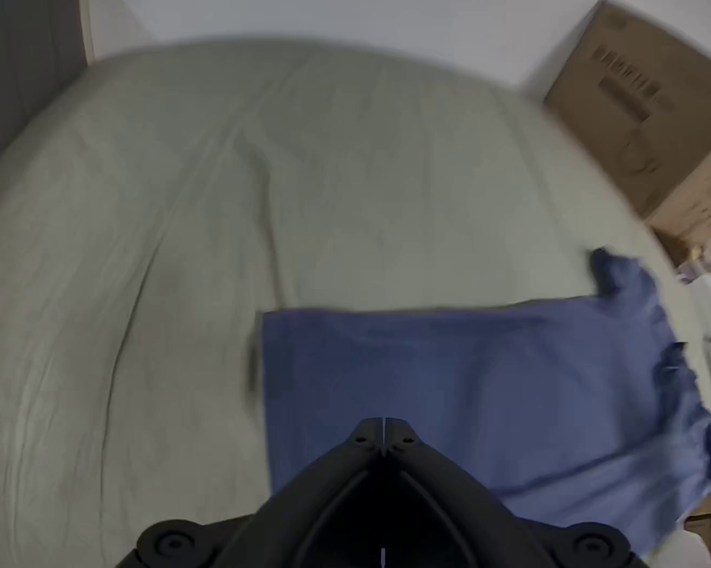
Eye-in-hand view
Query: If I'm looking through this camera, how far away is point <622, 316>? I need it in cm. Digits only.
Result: 31.8
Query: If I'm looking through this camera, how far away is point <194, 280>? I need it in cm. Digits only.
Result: 23.7
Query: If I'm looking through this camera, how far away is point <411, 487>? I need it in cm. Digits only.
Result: 6.8
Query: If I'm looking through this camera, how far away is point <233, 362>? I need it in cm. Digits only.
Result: 21.1
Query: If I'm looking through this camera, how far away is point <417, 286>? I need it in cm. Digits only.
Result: 27.4
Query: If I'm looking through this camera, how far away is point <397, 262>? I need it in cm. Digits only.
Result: 28.3
